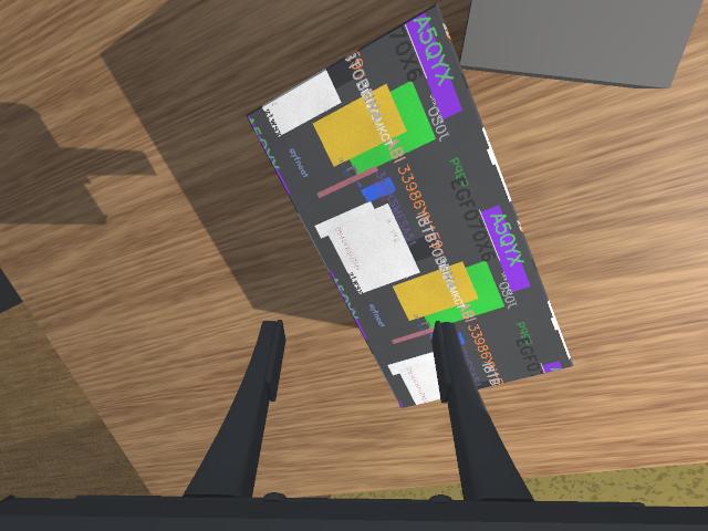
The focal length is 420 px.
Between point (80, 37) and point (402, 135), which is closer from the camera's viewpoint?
point (402, 135)

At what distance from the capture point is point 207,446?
35.5 centimetres

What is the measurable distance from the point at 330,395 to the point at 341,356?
36mm

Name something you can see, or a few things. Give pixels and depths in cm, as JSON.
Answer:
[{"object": "block", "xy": [581, 40], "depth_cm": 16.5}, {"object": "box", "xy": [413, 210], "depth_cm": 17.3}]

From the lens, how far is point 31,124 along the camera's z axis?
0.270 meters

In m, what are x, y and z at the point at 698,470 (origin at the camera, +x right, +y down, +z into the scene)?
(0.456, 0.272, 0.558)

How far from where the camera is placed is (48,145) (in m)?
0.274

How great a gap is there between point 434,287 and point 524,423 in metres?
0.158

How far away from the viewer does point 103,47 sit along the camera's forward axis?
9.50 inches

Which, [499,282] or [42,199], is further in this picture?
[42,199]

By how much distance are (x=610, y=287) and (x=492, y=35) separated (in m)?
0.151

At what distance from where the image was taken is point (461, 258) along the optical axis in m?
0.176

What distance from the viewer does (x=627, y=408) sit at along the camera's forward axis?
262mm

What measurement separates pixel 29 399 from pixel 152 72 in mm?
1877

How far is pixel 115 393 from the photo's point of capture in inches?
13.88

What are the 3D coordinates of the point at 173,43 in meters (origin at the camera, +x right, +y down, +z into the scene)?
(-0.100, -0.123, 0.233)

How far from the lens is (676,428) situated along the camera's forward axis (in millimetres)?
261

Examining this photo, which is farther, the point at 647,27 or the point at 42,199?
the point at 42,199
